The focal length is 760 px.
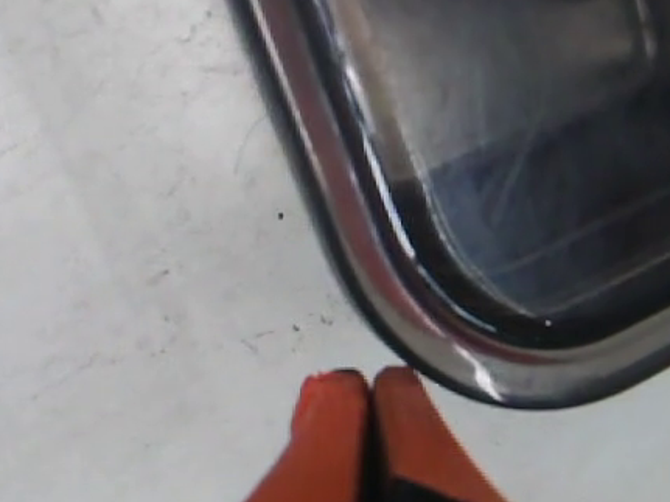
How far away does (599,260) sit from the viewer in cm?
20.8

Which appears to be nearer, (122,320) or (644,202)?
(122,320)

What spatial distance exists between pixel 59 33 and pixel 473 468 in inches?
4.78

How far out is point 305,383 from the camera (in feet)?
0.618

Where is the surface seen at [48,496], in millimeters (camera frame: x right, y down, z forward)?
(-62, 54, 173)

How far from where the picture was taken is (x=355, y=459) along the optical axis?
0.294ft

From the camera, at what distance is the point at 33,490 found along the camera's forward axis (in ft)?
0.565

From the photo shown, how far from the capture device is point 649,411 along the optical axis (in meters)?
0.224

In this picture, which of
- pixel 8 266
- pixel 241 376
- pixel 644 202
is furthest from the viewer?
pixel 644 202

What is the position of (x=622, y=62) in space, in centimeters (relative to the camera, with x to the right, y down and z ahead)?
(7.6, -5.0, 19.9)

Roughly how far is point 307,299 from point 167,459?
0.049 m

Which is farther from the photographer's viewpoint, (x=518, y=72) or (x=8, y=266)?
(x=518, y=72)

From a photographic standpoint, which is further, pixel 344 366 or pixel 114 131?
pixel 344 366

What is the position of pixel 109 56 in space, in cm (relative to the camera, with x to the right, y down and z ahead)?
(-4.7, -4.1, 16.1)

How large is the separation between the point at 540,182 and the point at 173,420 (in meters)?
0.109

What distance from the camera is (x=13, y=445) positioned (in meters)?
0.169

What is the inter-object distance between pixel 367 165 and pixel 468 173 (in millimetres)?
28

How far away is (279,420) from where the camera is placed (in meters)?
0.188

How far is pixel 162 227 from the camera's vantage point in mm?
171

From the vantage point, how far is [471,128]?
18.9 cm

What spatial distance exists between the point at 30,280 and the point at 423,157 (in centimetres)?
9.3

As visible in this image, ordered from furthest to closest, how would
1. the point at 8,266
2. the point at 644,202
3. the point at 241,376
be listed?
1. the point at 644,202
2. the point at 241,376
3. the point at 8,266
